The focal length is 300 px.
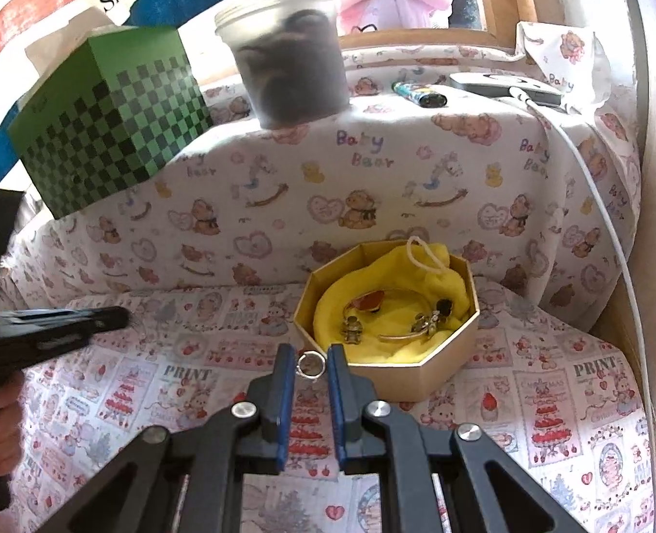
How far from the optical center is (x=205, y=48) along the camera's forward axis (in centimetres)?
22.5

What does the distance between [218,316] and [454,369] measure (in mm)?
213

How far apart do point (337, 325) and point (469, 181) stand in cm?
14.1

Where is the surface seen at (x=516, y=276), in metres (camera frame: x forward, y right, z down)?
(0.245, 0.182, 0.008)

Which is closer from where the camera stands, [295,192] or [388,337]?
[388,337]

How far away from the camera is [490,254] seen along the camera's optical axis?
0.235 m

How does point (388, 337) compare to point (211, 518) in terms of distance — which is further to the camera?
point (388, 337)

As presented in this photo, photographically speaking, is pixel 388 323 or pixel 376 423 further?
pixel 388 323

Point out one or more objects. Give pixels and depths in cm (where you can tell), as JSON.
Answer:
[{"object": "lighter", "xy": [418, 93], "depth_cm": 18.4}, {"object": "silver ring", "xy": [311, 364]}, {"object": "gold bangle", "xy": [401, 335]}, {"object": "white cable", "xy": [602, 201]}, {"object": "green checkered box", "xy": [114, 118], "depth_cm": 15.7}, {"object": "octagonal box", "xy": [428, 366], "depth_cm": 14.6}]

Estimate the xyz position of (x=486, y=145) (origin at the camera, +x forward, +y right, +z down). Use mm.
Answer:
(170, 109, -83)

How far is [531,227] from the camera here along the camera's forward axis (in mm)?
207

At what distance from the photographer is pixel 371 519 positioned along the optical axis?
0.386 feet

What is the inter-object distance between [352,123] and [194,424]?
0.793ft

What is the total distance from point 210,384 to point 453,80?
12.75 inches

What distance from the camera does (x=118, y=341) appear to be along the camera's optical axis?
0.860 ft

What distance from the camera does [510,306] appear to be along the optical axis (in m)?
0.220

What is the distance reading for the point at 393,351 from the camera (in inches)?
6.83

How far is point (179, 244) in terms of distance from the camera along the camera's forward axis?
269 millimetres
